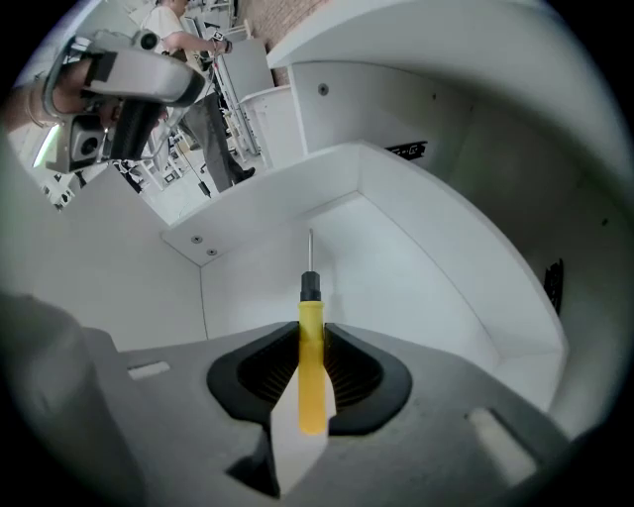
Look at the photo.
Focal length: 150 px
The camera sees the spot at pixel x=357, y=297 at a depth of 15.5 centimeters.
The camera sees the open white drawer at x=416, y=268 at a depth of 15.7 centimeters.
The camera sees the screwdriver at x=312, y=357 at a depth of 9.9 centimeters.
